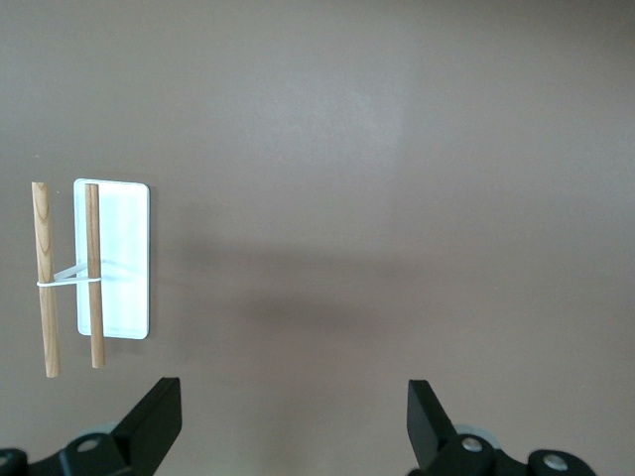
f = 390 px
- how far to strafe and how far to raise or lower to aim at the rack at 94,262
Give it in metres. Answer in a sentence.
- To center the rack at 94,262 on the tool axis, the gripper moves 0.269 m to the left and 0.010 m up.
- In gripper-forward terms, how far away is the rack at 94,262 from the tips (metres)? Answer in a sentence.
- The forward distance from the fingertips along the approach axis to the rack at 94,262 is 0.309 m.
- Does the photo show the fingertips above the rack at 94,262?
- No.
